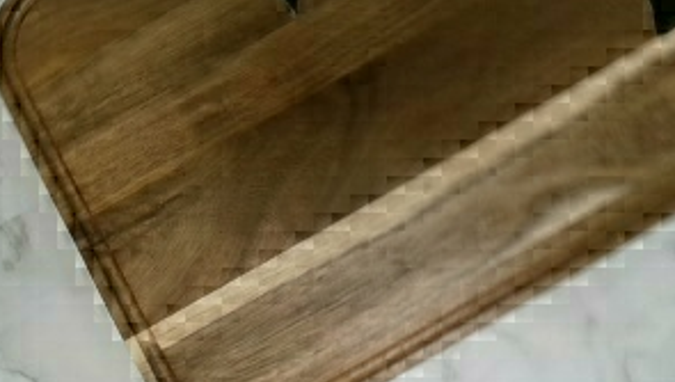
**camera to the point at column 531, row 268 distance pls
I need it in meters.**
About 0.399 m.

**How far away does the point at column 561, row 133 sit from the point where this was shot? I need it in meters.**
About 0.402 m.

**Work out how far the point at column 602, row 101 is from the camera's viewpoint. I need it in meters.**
About 0.403 m.

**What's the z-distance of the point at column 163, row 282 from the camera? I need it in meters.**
About 0.401 m.

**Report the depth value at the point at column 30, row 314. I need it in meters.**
About 0.416 m.

